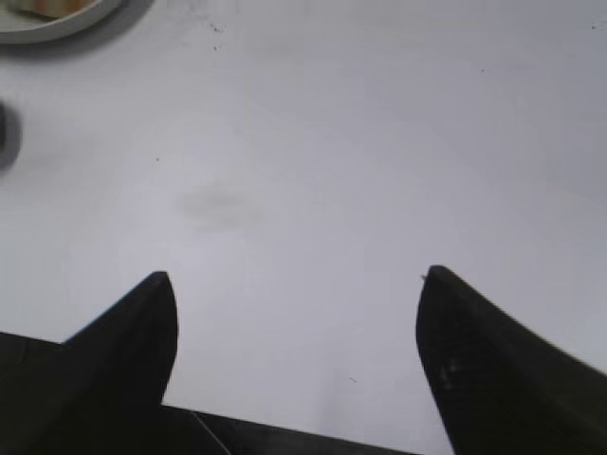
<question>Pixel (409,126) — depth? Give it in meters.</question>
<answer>0.312 m.</answer>
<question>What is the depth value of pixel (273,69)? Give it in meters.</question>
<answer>0.340 m.</answer>
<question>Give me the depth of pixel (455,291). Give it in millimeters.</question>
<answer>103 mm.</answer>
